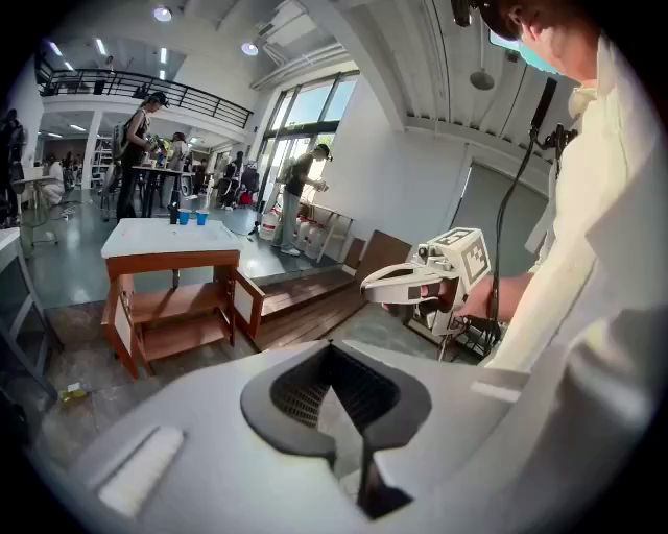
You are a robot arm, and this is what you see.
<question>How much more remote from the camera is the surface at x=279, y=151 than the surface at x=423, y=166?</question>
<answer>2.08 m.</answer>
<question>distance from camera to the surface at x=378, y=291?</question>
<answer>0.21 m.</answer>
<question>What depth does the camera see the surface at x=301, y=265 at?</question>
<answer>1.97 m.</answer>
<question>Can you tell if the surface at x=435, y=301 is closer to the camera than the surface at x=238, y=232? (Y/N)</question>
<answer>Y.</answer>
<question>Measure the straight-line distance from the surface at x=423, y=166 to the surface at x=435, y=301.</question>
<answer>2.53 m.</answer>
